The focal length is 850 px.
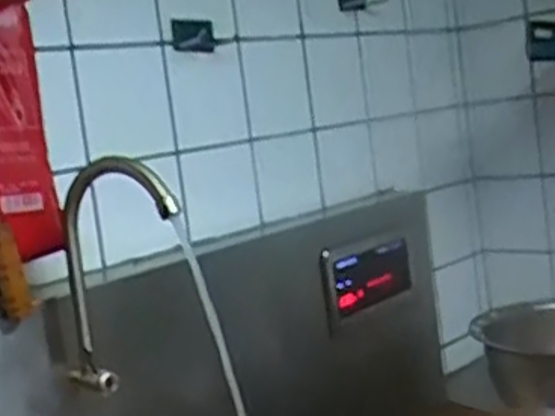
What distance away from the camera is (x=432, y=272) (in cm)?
141.9

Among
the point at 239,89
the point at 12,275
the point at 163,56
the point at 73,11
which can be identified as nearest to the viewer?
the point at 12,275

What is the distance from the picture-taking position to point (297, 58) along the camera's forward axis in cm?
115.8

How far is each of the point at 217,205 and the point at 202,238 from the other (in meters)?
0.048

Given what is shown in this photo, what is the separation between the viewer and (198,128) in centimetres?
108.2

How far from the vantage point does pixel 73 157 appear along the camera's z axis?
101.0 cm

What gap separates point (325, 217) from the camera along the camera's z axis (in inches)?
47.93

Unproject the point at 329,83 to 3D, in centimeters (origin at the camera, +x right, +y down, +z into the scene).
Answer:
(7.5, -18.0, 122.6)

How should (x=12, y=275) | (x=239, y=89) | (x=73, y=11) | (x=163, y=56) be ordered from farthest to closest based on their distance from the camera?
(x=239, y=89) > (x=163, y=56) > (x=73, y=11) > (x=12, y=275)

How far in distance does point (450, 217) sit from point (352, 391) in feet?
1.142

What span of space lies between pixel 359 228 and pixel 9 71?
58.8 centimetres

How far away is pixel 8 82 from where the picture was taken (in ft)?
2.687

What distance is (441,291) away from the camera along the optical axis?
1.439 metres

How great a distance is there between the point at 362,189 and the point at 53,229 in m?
0.536

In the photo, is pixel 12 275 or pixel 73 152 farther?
pixel 73 152

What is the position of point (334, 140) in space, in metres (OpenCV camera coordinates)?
(0.079, -0.094, 1.193)

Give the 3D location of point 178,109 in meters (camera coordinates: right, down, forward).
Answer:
(-0.122, -0.122, 1.040)

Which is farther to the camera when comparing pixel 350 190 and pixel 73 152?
pixel 350 190

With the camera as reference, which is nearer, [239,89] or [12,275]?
[12,275]

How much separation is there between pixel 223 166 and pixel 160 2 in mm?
226

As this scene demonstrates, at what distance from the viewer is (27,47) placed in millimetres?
828

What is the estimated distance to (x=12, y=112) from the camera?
828mm

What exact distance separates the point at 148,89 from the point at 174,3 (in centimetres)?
11.2
